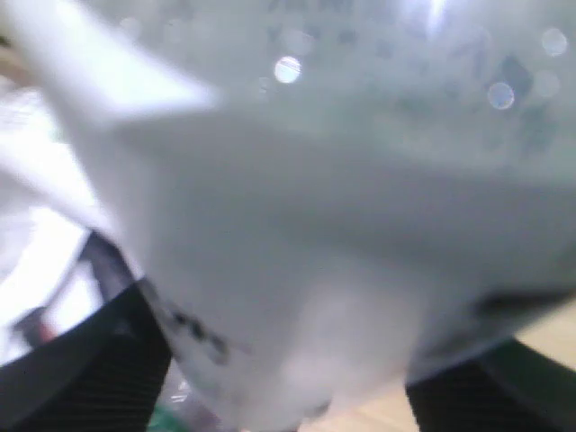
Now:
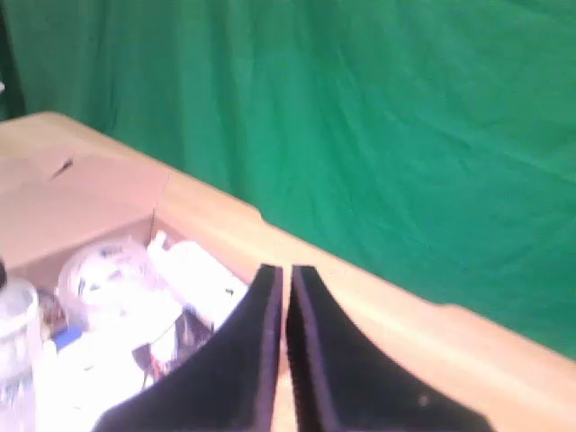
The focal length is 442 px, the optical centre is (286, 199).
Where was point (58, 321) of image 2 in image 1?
out of view
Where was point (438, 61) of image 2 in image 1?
out of view
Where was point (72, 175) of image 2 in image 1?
out of view
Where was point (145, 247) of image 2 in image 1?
out of view
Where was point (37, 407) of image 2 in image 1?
out of view
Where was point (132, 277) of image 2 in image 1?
out of view
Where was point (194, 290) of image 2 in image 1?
[60, 175]
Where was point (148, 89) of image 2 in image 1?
out of view
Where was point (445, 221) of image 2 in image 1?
out of view
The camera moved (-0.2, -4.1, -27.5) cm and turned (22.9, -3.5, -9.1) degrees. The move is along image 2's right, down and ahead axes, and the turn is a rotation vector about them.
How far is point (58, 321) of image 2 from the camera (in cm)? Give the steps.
In image 1: out of view, so can't triangulate
Estimated depth ≈ 49.1 cm
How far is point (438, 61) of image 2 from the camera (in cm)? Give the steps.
In image 1: out of view, so can't triangulate
Estimated depth ≈ 87.8 cm
